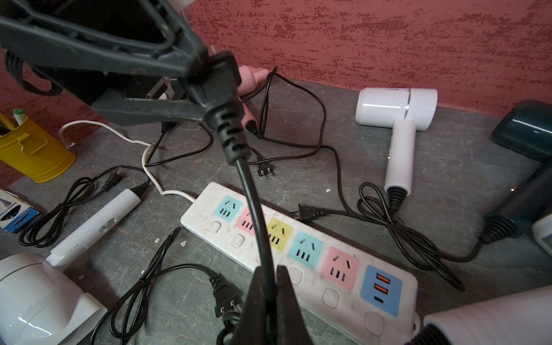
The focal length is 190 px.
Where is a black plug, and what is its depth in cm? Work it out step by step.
Pixel: (227, 293)
Edges: (214, 296), (241, 292)
Size in pixels = √((241 − 214)² + (296 − 292)²) = 27 px
Actual size ≈ 3.3 cm
Depth = focal length × actual size / size in pixels = 190 × 3.3 / 27 = 23.2 cm
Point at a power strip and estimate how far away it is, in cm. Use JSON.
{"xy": [359, 292], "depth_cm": 20.1}
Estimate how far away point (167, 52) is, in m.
0.08
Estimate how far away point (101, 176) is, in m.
0.43
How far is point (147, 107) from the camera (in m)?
0.10
